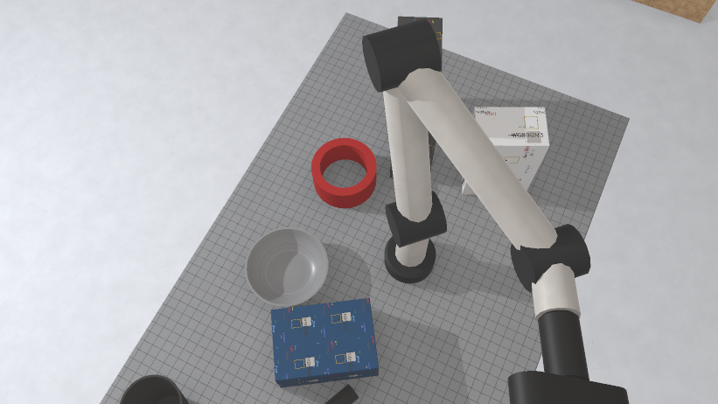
Estimate the real-world distance between the box at (x=324, y=343) and point (x=284, y=241).

about 7.4 in

Compare point (x=419, y=273) with point (x=716, y=331): which one is closer to the camera?

point (x=419, y=273)

does the bowl at (x=286, y=267) exceed 50 in in distance from the camera

no

Give me the depth of the box at (x=324, y=343).

about 34.2 in

